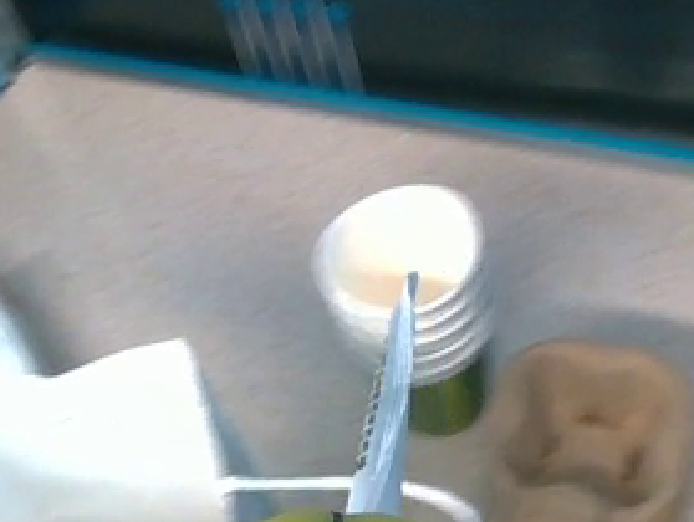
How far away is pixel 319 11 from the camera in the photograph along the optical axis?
2.715ft

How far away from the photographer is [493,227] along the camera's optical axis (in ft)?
2.47

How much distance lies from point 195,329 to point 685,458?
14.93 inches

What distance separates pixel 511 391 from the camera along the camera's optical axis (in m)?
0.56

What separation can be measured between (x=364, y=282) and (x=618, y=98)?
319 millimetres

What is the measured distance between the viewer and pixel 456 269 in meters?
0.55

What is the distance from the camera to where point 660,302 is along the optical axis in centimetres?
68.2

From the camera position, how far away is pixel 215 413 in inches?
15.67

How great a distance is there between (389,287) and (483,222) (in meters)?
0.21

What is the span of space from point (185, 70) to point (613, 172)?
0.44m

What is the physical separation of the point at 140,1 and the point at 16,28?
0.20 meters

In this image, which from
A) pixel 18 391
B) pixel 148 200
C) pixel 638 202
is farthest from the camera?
pixel 148 200

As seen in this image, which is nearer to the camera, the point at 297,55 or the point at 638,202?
the point at 638,202

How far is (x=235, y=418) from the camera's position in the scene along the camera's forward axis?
0.70 m

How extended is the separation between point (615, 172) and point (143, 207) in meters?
0.40

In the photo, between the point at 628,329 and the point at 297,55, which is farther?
the point at 297,55

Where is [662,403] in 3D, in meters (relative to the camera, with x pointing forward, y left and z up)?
(0.541, -0.173, -0.078)

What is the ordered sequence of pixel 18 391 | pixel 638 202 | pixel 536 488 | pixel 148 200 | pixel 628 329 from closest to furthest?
pixel 18 391
pixel 536 488
pixel 628 329
pixel 638 202
pixel 148 200

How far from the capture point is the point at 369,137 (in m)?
0.84

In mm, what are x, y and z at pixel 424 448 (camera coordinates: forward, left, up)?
(650, -50, -123)

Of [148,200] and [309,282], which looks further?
[148,200]

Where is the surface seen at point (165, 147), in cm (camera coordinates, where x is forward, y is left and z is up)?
(88.9, 16.7, 10.5)

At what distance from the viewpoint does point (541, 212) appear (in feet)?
2.47
